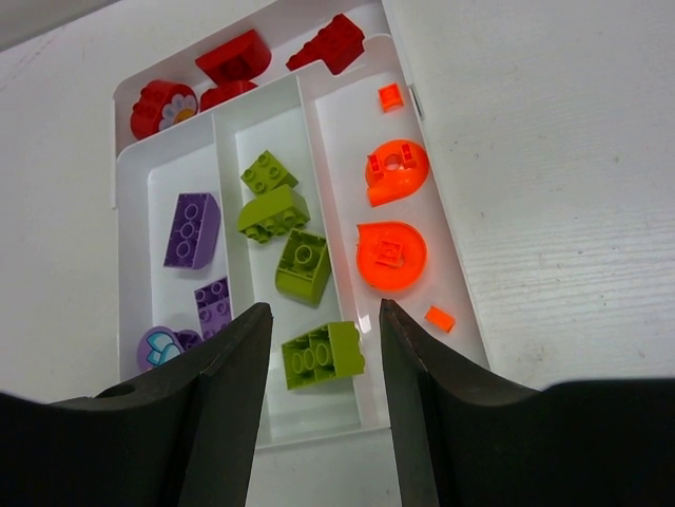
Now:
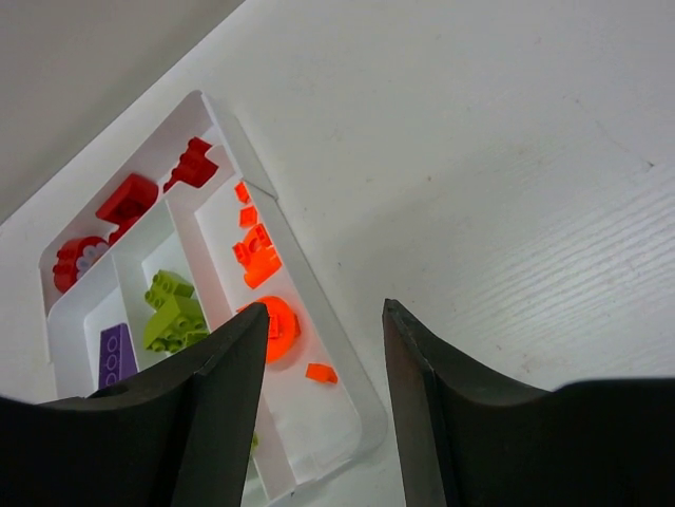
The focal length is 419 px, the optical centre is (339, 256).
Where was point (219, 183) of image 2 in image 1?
[358, 77]
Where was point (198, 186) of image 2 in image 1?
[335, 72]
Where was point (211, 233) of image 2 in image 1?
[332, 130]
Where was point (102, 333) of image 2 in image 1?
[181, 196]
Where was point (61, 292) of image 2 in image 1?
[138, 136]
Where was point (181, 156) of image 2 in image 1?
[320, 31]
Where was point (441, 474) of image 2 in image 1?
on the gripper
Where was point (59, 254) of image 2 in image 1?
[144, 92]
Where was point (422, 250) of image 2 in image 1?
[584, 232]
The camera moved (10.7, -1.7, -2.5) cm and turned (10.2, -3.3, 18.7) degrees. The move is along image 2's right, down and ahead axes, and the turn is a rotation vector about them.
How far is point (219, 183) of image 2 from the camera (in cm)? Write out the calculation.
Match in image 1: (358, 77)
Lens distortion: small
Without the rotation = (358, 77) rotated by (-10.2, 3.3, -18.7) degrees = (337, 158)
Shift in x = 337 - 219 = 118 px
Pixels from centre = 337 - 339 = -2 px
Depth = (focal length × move right - pixels from centre × move ahead) / shift = (419 × 10.7 - (-2) × (-2.5)) / 118 = (4483.3 - 5) / 118 = 4478.3 / 118 = 38.0 cm
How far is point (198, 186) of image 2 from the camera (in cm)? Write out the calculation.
Match in image 1: (335, 72)
Lens distortion: small
Without the rotation = (335, 72) rotated by (-10.2, 3.3, -18.7) degrees = (315, 161)
Shift in x = 315 - 198 = 117 px
Pixels from centre = 315 - 339 = -24 px
Depth = (focal length × move right - pixels from centre × move ahead) / shift = (419 × 10.7 - (-24) × (-2.5)) / 117 = (4483.3 - 60) / 117 = 4423.3 / 117 = 37.8 cm
